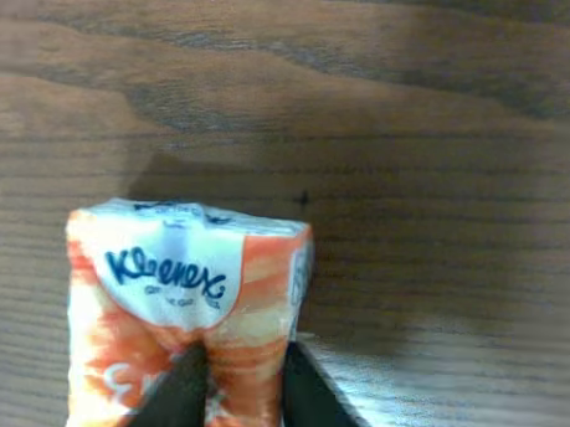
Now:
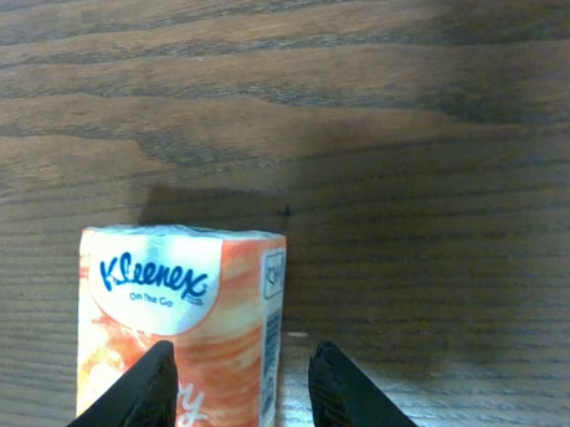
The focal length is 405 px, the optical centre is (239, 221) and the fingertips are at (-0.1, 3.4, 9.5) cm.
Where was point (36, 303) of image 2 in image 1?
out of view
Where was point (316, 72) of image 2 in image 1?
[355, 34]
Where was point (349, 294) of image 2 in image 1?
[364, 297]
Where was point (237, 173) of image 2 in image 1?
[248, 147]
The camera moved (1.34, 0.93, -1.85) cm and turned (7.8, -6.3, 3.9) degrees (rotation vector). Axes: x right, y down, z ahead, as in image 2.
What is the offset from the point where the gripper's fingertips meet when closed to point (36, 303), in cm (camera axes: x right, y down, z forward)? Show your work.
In image 1: out of view, so can't triangulate
Depth ~ 14.9 cm
Right of the camera = (x - centre x) * depth / focal length = (36 - 239) * 14.9 / 405 = -7.5 cm
Down from the camera = (y - centre y) * depth / focal length = (303 - 221) * 14.9 / 405 = 3.0 cm
From the fingertips = (right, down, depth) - fingertips = (-7.5, 3.0, 14.9) - (-0.1, 3.4, 9.5) = (-7.4, -0.4, 5.4) cm
Is that point where the fingertips would close? no
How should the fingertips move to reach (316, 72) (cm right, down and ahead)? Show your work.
In image 1: (355, 34)
Lens distortion: small
Corrected for the turn = (355, 34) rotated by (-7.8, 6.3, -3.9) degrees = (386, 83)
Parallax in x = 386 - 316 = 70 px
Pixels from centre = 386 - 239 = 147 px
Depth = (focal length * move right - pixels from centre * move ahead) / parallax = (405 * 1.34 - 147 * (-1.85)) / 70 = (542.7 - (-271.95)) / 70 = 814.65 / 70 = 11.6 cm
Right of the camera = (x - centre x) * depth / focal length = (316 - 239) * 11.6 / 405 = 2.2 cm
Down from the camera = (y - centre y) * depth / focal length = (72 - 221) * 11.6 / 405 = -4.3 cm
From the fingertips = (right, down, depth) - fingertips = (2.2, -4.3, 11.6) - (-0.1, 3.4, 9.5) = (2.3, -7.7, 2.1) cm
Is that point where the fingertips would close? no
